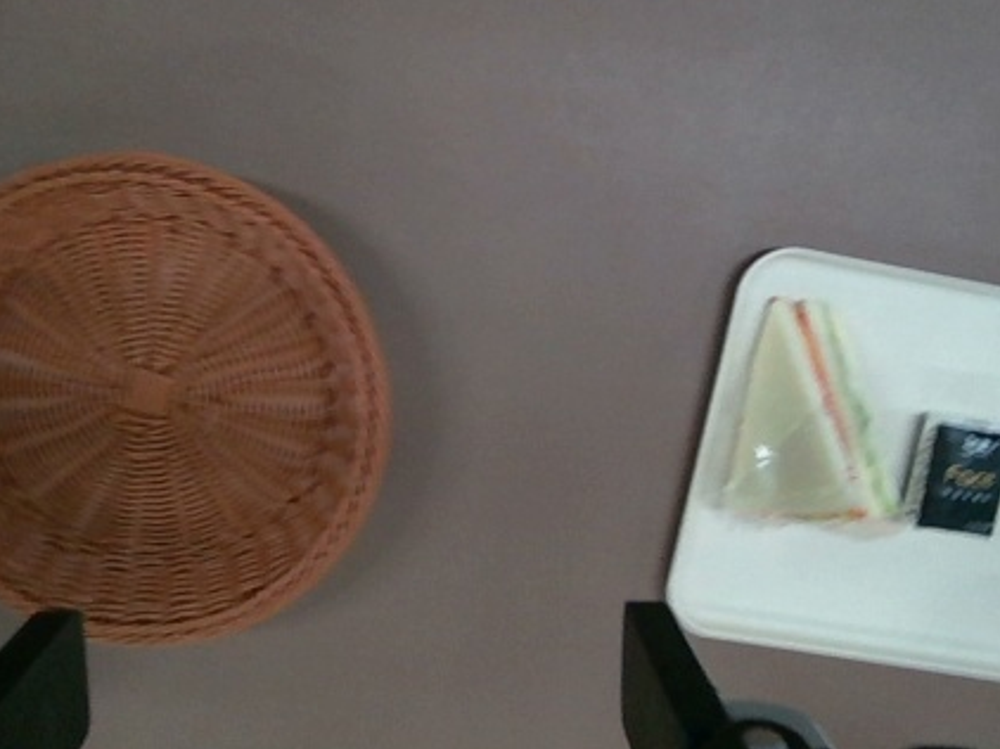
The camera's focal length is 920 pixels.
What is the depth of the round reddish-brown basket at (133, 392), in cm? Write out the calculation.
Physical size ≈ 29.1 cm
Edges: (135, 155), (135, 641)
Size in pixels = 641 - 155 = 486 px
Distance = focal length * physical size / size in pixels = 920 * 29.1 / 486 = 55.1 cm
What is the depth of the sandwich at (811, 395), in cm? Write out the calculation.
Physical size ≈ 14.1 cm
Edges: (811, 302), (811, 517)
Size in pixels = 517 - 302 = 215 px
Distance = focal length * physical size / size in pixels = 920 * 14.1 / 215 = 60.3 cm
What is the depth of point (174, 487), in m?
0.584
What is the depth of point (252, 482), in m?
0.582
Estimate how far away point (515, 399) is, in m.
0.596
